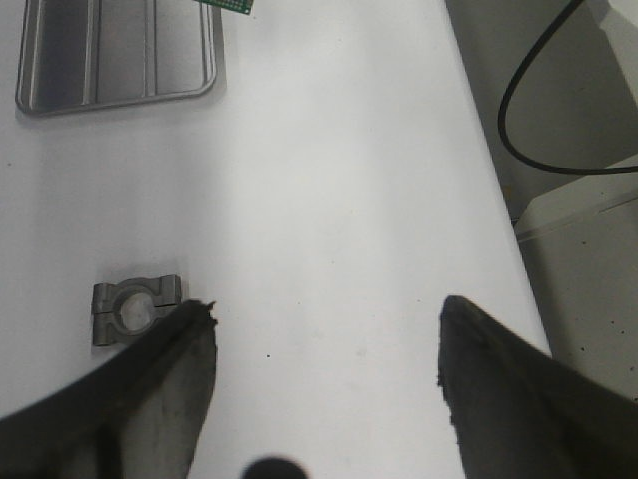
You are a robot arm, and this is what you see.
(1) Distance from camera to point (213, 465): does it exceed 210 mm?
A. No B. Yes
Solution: B
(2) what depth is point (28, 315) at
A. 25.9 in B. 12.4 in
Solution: B
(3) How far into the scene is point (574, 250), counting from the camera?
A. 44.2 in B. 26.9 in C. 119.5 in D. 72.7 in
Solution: B
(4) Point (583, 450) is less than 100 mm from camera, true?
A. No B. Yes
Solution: B
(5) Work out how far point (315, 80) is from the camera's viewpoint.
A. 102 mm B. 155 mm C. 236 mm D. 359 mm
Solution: D
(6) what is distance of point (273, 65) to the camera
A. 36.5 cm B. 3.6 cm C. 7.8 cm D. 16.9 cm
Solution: A
